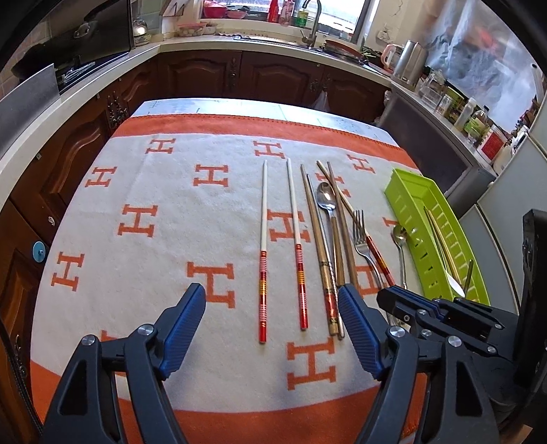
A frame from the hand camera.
I want to know how far the spot at pixel (295, 150) is from the spot at pixel (428, 330). Measure in cm. Round it. Use a full sentence.
Between the spot at pixel (295, 150) and the spot at pixel (428, 330), the distance is 32 cm.
Of the spot at pixel (428, 330) and the spot at pixel (295, 150), which has the smaller depth? Use a full sentence.
In the comparison between the spot at pixel (428, 330) and the spot at pixel (295, 150), the closer to the camera is the spot at pixel (428, 330).
Which is nearer to us in this shot, the spot at pixel (106, 132) or the spot at pixel (280, 274)? Use a full sentence.
For the spot at pixel (106, 132) versus the spot at pixel (280, 274), closer to the camera is the spot at pixel (280, 274).
